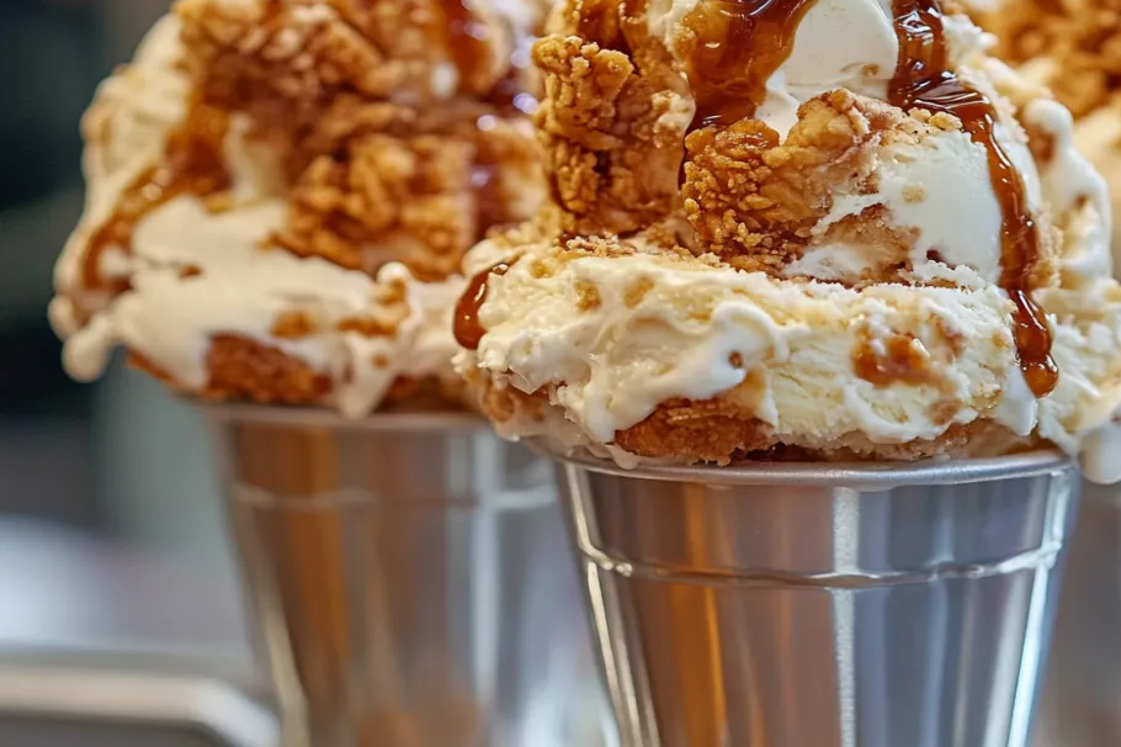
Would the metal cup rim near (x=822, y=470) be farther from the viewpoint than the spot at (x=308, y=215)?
No
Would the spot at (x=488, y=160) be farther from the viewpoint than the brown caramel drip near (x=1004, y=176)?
Yes
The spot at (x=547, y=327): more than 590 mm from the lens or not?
No
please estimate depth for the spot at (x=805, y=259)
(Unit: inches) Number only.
14.1
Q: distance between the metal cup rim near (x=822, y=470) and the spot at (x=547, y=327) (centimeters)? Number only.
4.8
